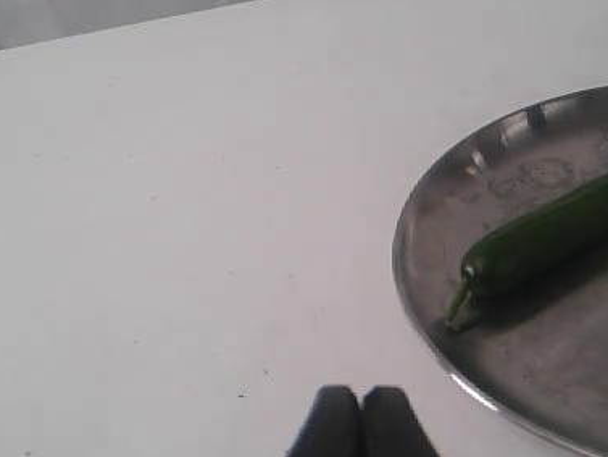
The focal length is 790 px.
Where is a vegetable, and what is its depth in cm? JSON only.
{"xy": [534, 243], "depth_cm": 30.1}
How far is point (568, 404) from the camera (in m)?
0.27
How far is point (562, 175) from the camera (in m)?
0.37
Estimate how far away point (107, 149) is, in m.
0.47
